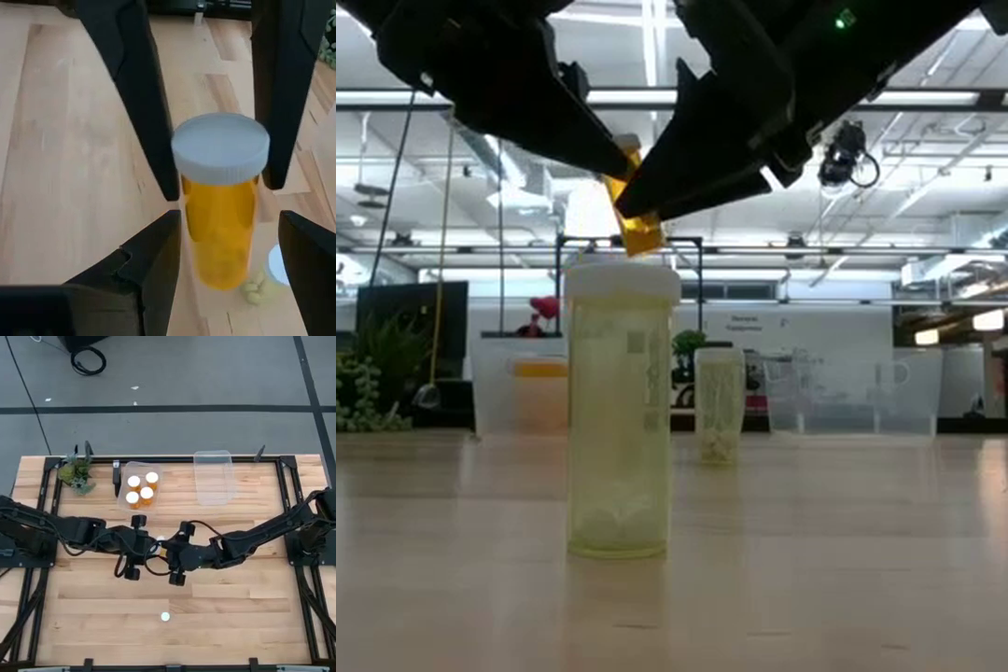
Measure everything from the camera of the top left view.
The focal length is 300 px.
1. Tell me how the hand must move, in its own frame, to be at the bottle at [219, 210].
0.3 inches left, 0.7 inches up and 1.0 inches back
